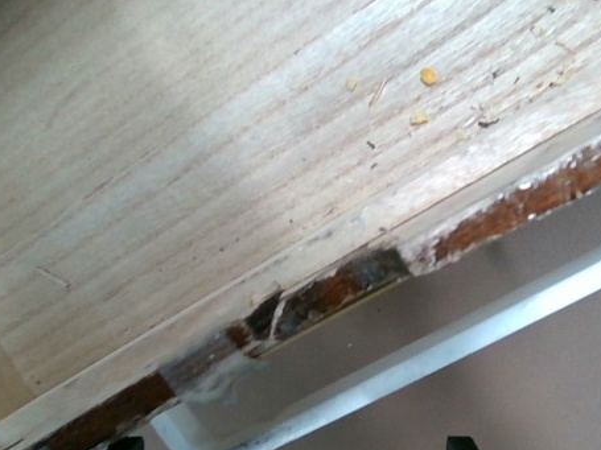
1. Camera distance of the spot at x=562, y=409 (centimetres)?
27.2 cm
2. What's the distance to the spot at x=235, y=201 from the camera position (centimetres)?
18.8 cm
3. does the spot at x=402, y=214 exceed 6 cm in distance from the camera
yep
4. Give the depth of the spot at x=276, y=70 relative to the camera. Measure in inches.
7.1 in
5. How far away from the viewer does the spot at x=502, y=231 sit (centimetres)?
10.7 cm
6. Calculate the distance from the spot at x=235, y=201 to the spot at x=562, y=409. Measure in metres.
0.220 m
